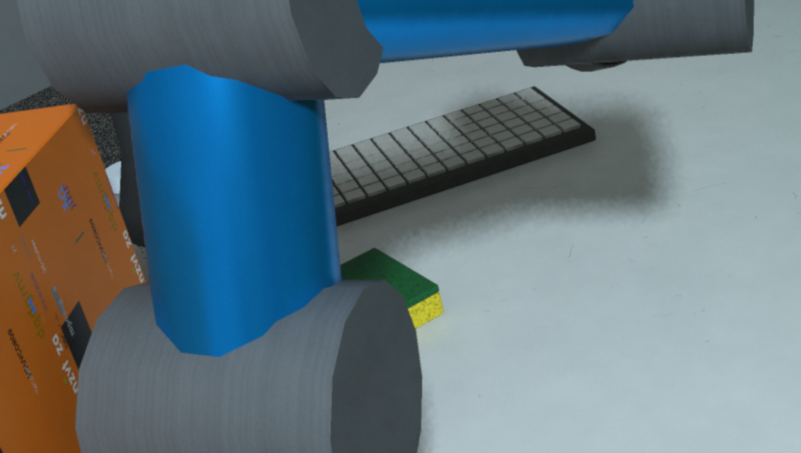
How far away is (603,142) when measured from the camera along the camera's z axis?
1024 mm

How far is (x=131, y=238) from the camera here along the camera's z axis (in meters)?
0.768

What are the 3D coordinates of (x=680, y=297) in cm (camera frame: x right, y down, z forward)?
(19.6, 5.0, 79.0)

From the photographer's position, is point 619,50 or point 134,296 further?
point 619,50

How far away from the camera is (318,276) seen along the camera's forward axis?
1.356 ft

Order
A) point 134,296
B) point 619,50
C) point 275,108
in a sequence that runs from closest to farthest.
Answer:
point 275,108 < point 134,296 < point 619,50

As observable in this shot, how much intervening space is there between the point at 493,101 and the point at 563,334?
38.6cm

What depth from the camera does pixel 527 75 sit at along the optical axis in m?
1.196

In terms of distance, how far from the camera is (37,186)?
1.416ft

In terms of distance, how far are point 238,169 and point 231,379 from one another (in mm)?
74

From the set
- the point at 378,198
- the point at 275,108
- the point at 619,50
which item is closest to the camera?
the point at 275,108

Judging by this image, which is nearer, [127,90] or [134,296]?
[127,90]

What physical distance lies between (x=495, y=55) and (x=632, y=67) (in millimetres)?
171

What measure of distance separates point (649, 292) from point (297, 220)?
45.7 cm

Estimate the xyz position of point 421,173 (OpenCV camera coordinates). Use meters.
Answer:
(0.019, -0.047, 1.003)

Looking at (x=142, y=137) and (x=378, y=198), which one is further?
(x=378, y=198)

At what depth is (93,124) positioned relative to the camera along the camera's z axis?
3.091 metres

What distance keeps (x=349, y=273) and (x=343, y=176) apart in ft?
0.619

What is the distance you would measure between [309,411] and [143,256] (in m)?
0.413

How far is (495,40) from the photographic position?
18.25 inches

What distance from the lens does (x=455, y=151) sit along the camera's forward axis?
3.395ft

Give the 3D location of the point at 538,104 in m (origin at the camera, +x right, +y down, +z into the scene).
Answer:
(0.133, -0.117, 1.083)

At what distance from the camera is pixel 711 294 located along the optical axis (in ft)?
2.577
